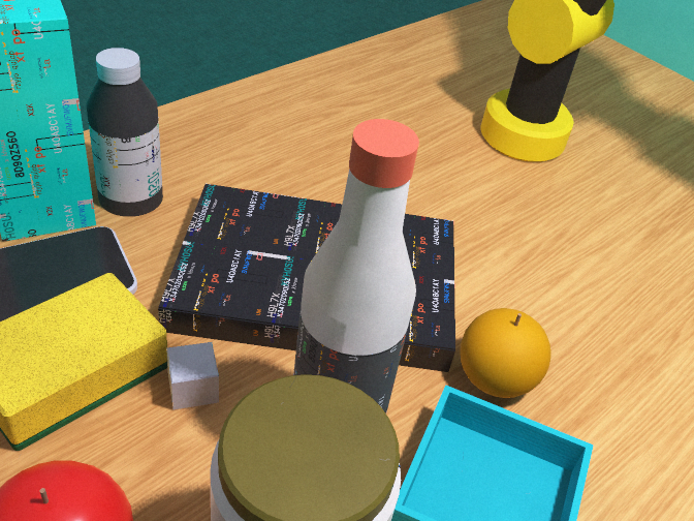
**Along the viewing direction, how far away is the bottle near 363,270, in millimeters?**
377 mm

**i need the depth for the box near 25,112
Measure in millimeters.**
534 mm

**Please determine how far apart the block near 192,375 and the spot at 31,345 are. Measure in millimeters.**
99 mm

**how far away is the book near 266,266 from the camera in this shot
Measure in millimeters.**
575 mm

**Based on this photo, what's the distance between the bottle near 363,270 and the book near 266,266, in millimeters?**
209 mm

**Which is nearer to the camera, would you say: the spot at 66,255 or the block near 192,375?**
the block near 192,375

